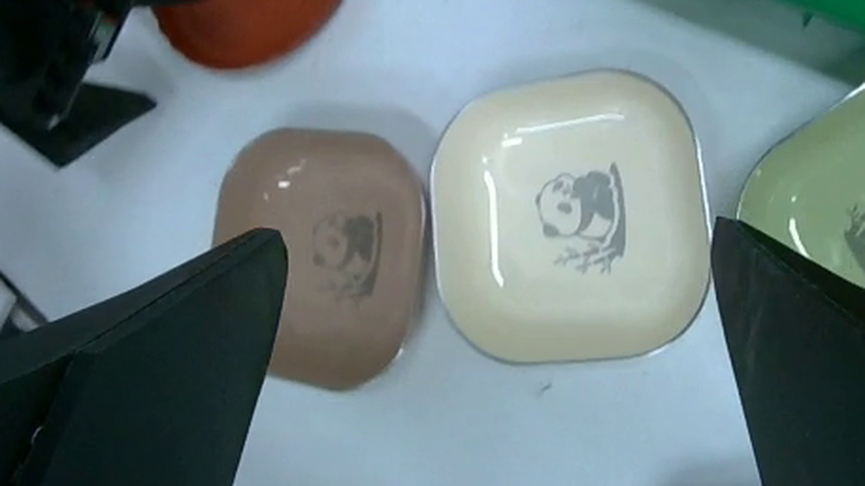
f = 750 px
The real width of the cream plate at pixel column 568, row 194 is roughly 0.144 metres.
